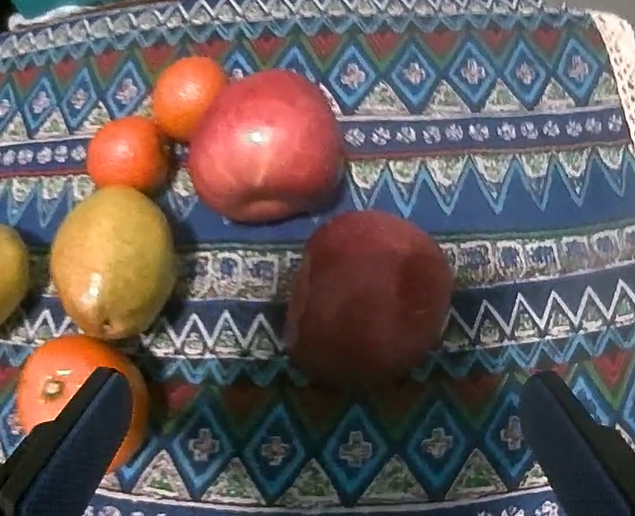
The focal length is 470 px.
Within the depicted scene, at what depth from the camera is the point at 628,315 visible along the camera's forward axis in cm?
19.8

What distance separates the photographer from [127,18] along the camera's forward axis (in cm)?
27.8

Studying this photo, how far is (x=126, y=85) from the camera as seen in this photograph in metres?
0.276

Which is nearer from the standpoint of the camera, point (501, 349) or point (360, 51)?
point (501, 349)

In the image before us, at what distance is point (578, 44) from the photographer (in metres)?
0.247

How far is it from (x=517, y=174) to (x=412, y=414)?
0.456 feet

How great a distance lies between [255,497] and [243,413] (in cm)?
4.0

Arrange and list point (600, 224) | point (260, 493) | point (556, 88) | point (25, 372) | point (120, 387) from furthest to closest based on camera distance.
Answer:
point (556, 88) → point (600, 224) → point (260, 493) → point (25, 372) → point (120, 387)

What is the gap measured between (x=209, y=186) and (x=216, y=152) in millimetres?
17

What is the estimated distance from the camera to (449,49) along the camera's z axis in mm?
265

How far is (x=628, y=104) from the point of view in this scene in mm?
233

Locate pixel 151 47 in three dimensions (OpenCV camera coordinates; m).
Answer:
(-0.109, -0.136, 0.275)

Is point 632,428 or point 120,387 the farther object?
point 632,428

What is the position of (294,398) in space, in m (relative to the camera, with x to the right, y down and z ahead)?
(-0.011, 0.065, 0.214)

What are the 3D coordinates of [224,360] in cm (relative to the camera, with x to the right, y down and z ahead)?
(-4.5, 4.9, 22.2)

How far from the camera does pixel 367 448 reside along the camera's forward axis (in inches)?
7.92

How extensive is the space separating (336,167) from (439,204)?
0.067 metres

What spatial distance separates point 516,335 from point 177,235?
0.182 meters

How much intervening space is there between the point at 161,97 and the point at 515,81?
0.680 ft

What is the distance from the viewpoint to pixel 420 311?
172mm

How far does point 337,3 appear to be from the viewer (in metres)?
0.273

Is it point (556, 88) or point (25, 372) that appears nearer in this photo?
point (25, 372)

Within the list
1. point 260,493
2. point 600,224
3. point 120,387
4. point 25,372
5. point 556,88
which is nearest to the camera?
point 120,387
